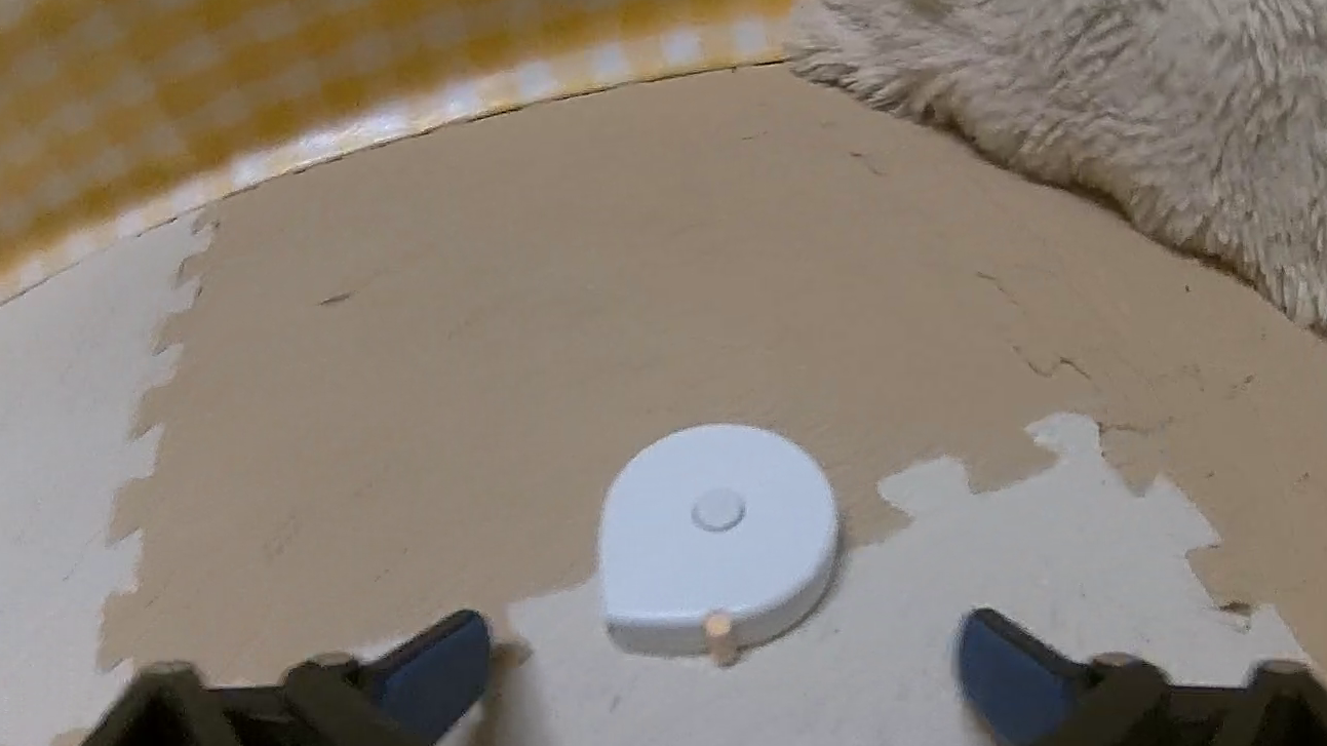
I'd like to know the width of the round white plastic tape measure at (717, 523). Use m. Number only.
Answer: 0.051
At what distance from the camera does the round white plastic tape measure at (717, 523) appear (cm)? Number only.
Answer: 16.2
